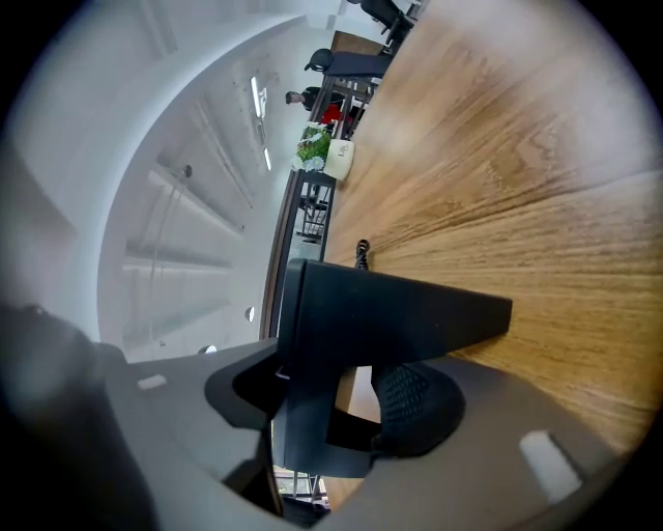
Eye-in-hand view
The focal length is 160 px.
The actual distance between the spot at column 458, row 156 and the spot at column 311, row 232 is close to five hundred sixty-nine centimetres.
Of the spot at column 311, row 232 and the spot at column 338, row 229, the more distant from the viewpoint is the spot at column 311, row 232.
A string stretched from the spot at column 220, row 162 to the spot at column 338, row 229 would measure four hundred forty-five centimetres.
For the spot at column 220, row 162 versus the spot at column 458, row 156, the deeper object is the spot at column 220, row 162.
